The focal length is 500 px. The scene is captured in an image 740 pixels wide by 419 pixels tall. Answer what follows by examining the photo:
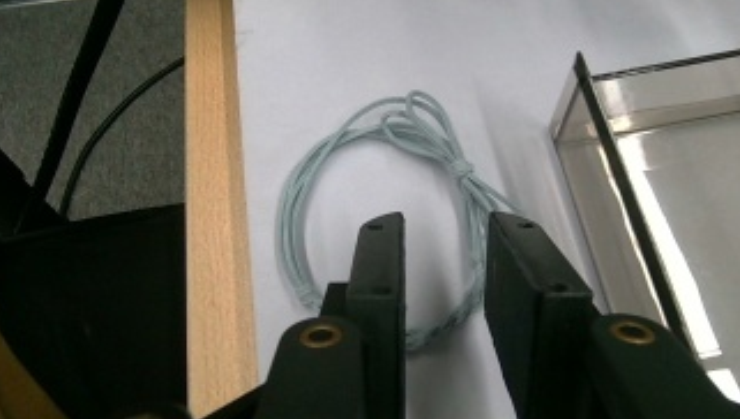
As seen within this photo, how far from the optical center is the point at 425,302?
4.74 inches

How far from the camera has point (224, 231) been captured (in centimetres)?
15.2

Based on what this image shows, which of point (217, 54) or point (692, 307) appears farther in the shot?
point (217, 54)

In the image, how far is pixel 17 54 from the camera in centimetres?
101.3

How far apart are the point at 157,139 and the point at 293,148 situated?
83.6 cm

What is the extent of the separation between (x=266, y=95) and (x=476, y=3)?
0.234 feet

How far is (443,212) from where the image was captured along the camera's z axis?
129 mm

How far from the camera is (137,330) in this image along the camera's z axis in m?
0.23

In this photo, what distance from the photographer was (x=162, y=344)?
0.22m

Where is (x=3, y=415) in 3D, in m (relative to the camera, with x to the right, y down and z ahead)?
(-0.115, 0.065, 0.164)

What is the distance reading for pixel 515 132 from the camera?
137mm

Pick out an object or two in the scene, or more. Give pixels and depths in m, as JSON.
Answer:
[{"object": "coil", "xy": [411, 118], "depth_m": 0.140}, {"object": "table", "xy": [210, 173], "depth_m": 0.162}]

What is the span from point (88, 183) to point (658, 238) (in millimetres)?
935

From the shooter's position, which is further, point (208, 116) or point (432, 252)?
point (208, 116)

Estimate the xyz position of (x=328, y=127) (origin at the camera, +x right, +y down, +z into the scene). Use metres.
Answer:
(-0.011, -0.023, 0.143)

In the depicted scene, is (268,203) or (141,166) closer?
(268,203)

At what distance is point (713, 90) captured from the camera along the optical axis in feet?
0.40

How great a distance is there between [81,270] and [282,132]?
0.16 m
